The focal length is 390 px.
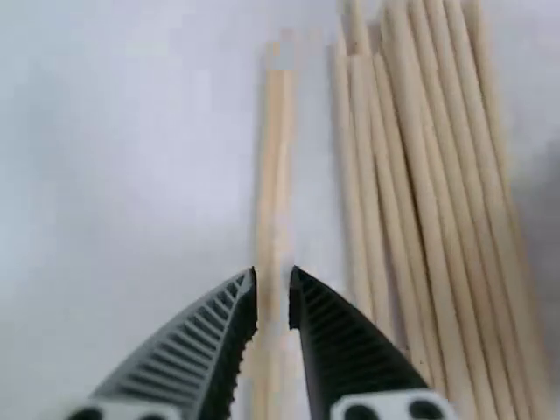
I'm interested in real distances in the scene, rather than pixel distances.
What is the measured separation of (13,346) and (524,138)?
224 millimetres

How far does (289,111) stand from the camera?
0.164 metres

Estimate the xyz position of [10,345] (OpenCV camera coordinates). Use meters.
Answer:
(-0.116, 0.058, 0.169)

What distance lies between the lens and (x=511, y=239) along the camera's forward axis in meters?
0.142

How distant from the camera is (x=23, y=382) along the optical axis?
0.546 ft

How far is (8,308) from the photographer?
6.77 inches

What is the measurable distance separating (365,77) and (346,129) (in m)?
0.022

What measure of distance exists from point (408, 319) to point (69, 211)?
0.147m

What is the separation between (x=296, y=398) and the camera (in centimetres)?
14.4

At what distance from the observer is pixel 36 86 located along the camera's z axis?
185 mm

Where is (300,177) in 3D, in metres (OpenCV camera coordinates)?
(0.008, -0.014, 0.161)

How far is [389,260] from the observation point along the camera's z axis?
15.2cm

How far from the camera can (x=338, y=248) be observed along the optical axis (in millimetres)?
155

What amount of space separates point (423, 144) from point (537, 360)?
8.5cm

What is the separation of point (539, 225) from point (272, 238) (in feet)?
0.322

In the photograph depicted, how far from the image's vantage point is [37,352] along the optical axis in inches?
6.57

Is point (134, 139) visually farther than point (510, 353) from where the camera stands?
Yes

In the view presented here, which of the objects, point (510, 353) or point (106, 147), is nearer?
point (510, 353)

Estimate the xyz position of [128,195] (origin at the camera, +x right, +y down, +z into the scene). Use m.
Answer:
(-0.065, -0.006, 0.169)

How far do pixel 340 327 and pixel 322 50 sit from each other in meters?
0.115
